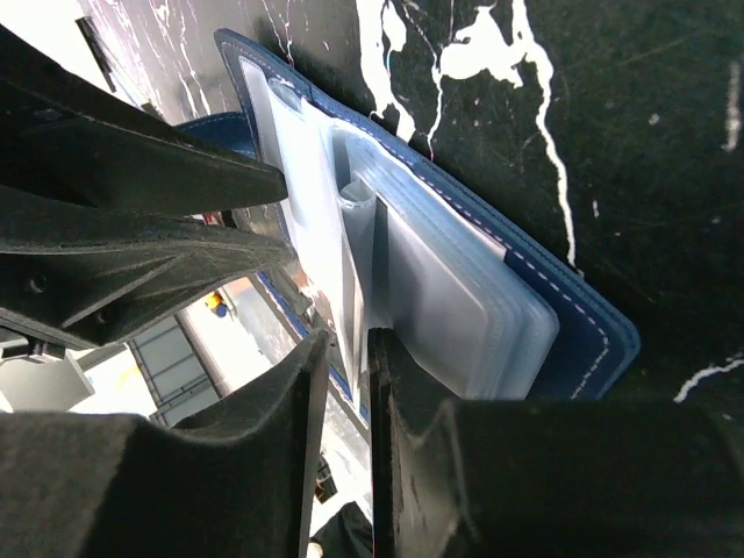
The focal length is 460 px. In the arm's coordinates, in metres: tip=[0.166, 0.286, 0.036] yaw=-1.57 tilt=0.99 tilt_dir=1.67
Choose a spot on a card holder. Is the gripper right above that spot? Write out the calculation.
Card holder: pixel (595, 345)
Spot straight below the gripper: (349, 333)
Offset right in the picture ≈ 0.054 m
Offset up in the picture ≈ 0.061 m (measured in the arm's xy plane; from this camera angle, the point appears below the landing spot)
Picture right, in the arm's axes = (cos(yaw), sin(yaw)) = (cos(-1.57), sin(-1.57)) = (0.001, -1.000)
Picture up, in the arm's axes = (-sin(yaw), cos(yaw)) = (1.000, 0.001)
Move = offset right × picture right + offset up × picture up = 0.054 × (0.001, -1.000) + 0.061 × (1.000, 0.001) = (0.061, -0.054) m
Goal = tip + move = (0.166, 0.286) + (0.061, -0.054) = (0.227, 0.232) m
Length of the move = √(0.061² + (-0.054)²) = 0.081 m
Lined up (within 0.02 m)? 0.081 ≥ 0.02, so no
